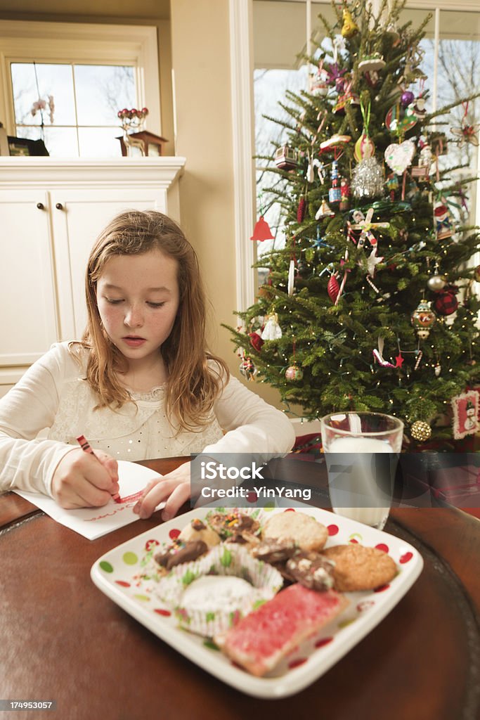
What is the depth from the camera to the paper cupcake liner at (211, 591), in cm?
42.8
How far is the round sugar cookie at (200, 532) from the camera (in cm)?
51.1
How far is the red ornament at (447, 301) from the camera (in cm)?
164.3
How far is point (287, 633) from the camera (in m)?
0.362
